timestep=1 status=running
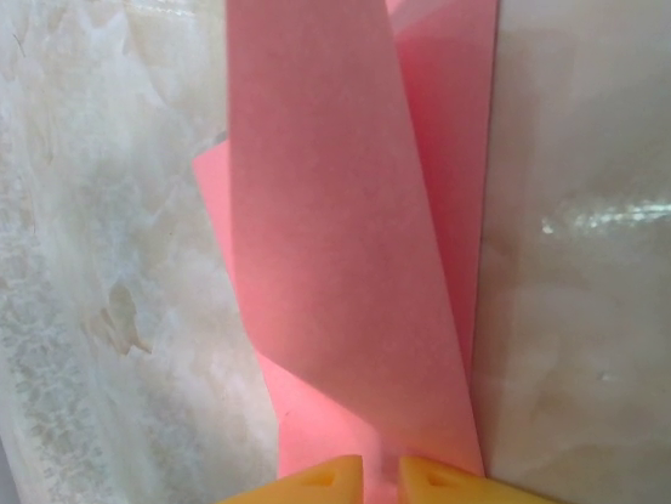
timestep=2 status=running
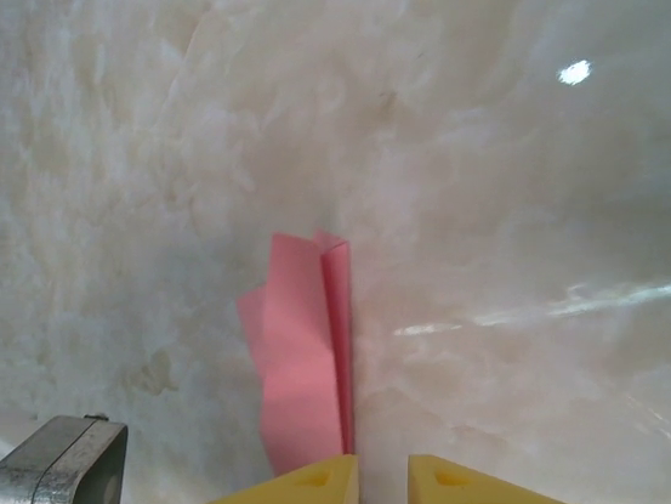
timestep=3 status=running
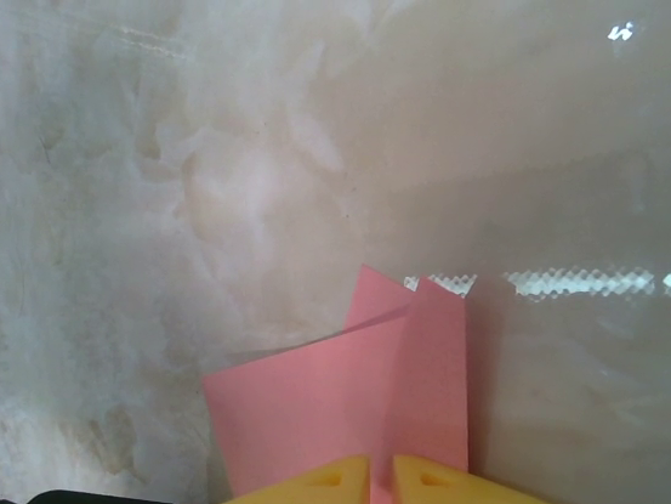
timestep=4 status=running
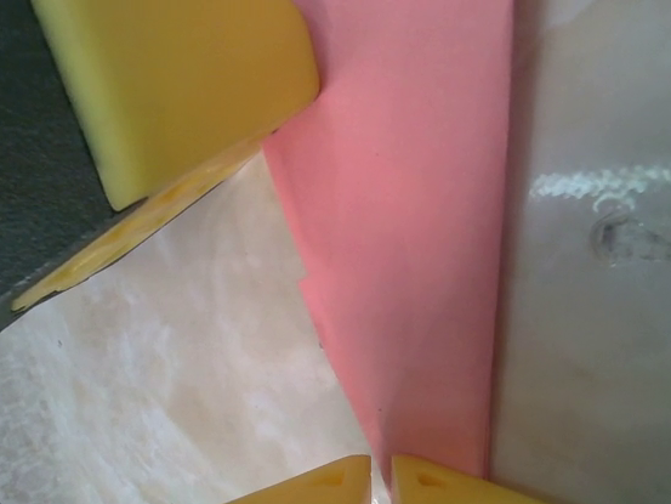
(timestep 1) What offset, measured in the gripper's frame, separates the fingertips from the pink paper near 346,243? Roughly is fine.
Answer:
It's 0.01 m left, 0.05 m up and 0.00 m forward.
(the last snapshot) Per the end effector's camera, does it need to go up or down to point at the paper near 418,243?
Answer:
Up from the camera's view.
